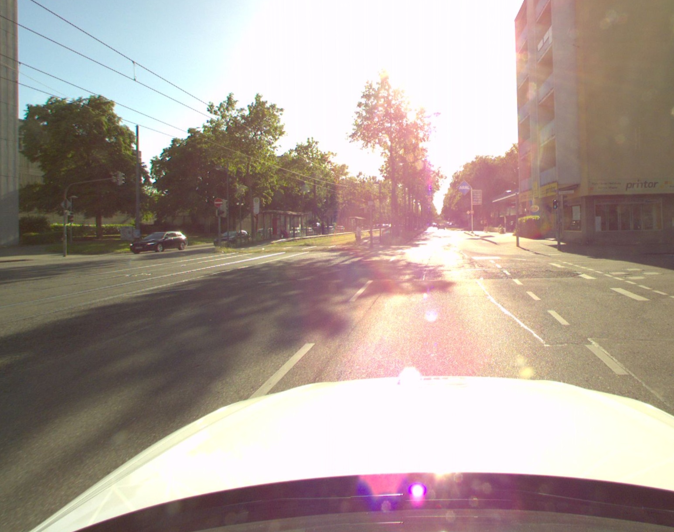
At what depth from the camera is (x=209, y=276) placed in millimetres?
13459

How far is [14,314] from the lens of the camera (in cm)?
884

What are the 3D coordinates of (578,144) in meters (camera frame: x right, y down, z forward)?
(14.98, -7.37, 23.21)

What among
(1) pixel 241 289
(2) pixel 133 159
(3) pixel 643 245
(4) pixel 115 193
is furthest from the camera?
(4) pixel 115 193

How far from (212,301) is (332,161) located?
174ft

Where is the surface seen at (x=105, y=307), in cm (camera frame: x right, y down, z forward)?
(-408, 68, 900)

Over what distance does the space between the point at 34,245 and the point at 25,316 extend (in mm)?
38049

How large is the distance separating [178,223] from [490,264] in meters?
80.0

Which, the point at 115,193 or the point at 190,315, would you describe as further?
the point at 115,193

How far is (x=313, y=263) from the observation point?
1648 cm

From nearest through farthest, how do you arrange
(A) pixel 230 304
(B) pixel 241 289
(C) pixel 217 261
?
(A) pixel 230 304 → (B) pixel 241 289 → (C) pixel 217 261

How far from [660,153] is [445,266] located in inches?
731

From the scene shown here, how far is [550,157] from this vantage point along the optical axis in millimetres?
27239

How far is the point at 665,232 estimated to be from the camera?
2276 centimetres

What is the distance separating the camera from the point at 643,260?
13.0 metres

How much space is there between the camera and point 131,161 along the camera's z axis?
54.3 meters

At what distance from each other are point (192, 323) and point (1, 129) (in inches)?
1718

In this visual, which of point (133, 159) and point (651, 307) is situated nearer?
point (651, 307)

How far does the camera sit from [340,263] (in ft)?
52.4

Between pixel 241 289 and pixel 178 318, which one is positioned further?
pixel 241 289

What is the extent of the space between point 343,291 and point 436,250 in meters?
13.7

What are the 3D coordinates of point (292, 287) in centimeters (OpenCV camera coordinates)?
(-90, 46, 1030)

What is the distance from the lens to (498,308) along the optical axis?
22.4 feet
